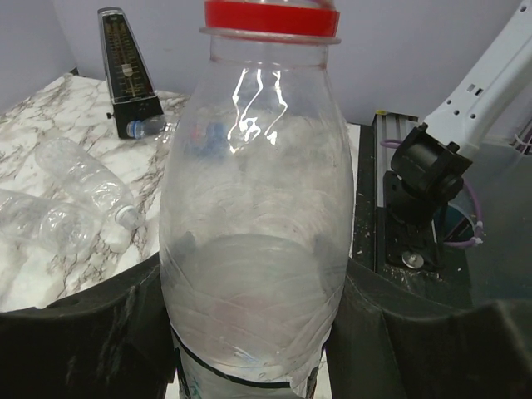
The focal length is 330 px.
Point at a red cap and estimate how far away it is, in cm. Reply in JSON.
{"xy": [252, 17], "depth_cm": 6.6}
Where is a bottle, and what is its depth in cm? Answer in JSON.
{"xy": [78, 172], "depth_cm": 46.1}
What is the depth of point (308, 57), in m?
0.071
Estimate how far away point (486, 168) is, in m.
0.612
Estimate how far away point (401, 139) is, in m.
0.659
